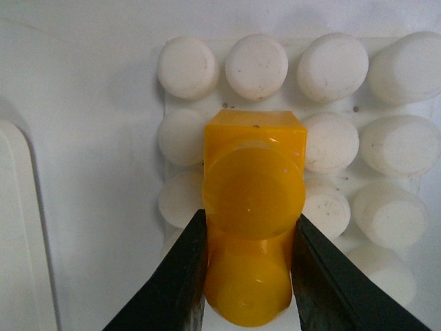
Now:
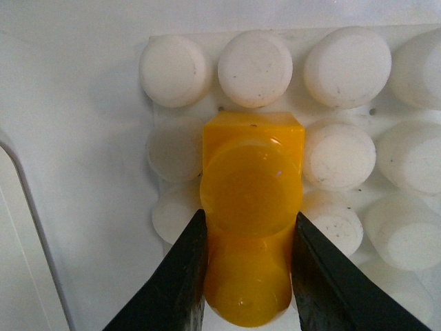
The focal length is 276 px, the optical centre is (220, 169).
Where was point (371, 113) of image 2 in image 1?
[354, 110]
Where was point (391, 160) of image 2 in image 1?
[372, 145]
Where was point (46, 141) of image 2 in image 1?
[62, 130]
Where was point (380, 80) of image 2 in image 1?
[359, 75]
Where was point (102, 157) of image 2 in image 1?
[113, 147]
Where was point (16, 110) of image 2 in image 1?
[38, 102]
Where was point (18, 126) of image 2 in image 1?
[37, 116]
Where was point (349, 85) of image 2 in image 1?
[335, 79]
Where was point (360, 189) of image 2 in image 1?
[346, 177]
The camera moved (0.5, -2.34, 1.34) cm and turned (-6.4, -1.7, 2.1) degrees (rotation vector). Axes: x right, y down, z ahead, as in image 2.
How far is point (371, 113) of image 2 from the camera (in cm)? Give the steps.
Same point in image 1: (354, 110)
Lens distortion: small
Corrected for the turn = (354, 110) rotated by (6.4, 1.7, -2.1) degrees = (366, 70)
Shift in y = 70 − 113 = -43 px
Pixels from centre = 70 − 169 = -99 px
Depth = (focal length × move down − pixels from centre × move ahead) / shift = (276 × (-2.34) − (-99) × 1.34) / (-43) = (-645.84 − (-132.66)) / (-43) = -513.18 / (-43) = 11.9 cm
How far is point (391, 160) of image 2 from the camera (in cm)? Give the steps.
Same point in image 1: (372, 145)
Lens distortion: small
Corrected for the turn = (372, 145) rotated by (6.4, 1.7, -2.1) degrees = (384, 107)
Shift in y = 107 − 160 = -53 px
Pixels from centre = 107 − 169 = -62 px
Depth = (focal length × move down − pixels from centre × move ahead) / shift = (276 × (-2.34) − (-62) × 1.34) / (-53) = (-645.84 − (-83.08)) / (-53) = -562.76 / (-53) = 10.6 cm
